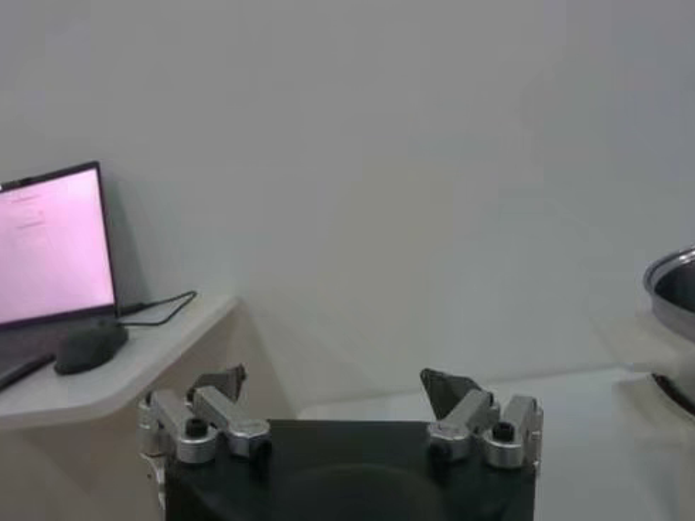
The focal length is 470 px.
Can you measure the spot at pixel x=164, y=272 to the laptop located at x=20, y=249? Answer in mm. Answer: ~242 mm.
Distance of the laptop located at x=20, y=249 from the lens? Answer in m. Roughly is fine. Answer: ~0.73 m.
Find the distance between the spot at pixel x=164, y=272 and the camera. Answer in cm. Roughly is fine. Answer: ~75 cm.
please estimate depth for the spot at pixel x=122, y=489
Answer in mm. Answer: ~837 mm.
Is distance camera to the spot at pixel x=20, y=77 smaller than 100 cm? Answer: Yes.
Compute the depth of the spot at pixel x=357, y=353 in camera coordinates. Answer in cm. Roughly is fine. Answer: ~73 cm.
